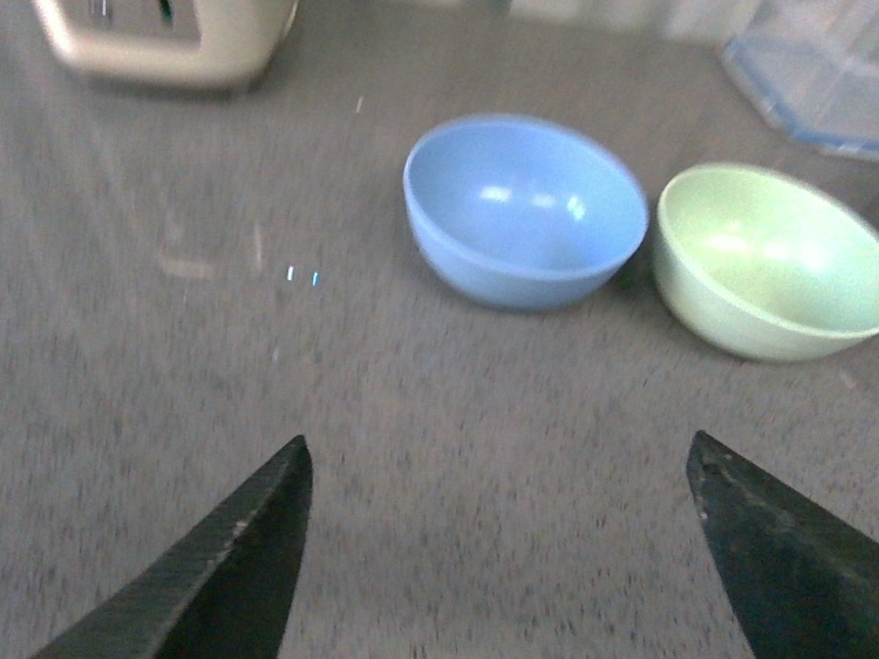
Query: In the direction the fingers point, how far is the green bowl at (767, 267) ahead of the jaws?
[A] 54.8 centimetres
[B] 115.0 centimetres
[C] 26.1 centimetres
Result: C
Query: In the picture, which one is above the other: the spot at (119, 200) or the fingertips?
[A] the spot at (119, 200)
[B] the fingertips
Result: A
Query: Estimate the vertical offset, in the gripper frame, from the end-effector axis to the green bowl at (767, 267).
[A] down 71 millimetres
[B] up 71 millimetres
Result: A
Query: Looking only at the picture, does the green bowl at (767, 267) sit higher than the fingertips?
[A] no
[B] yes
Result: B
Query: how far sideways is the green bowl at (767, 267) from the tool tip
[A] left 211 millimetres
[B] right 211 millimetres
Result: B
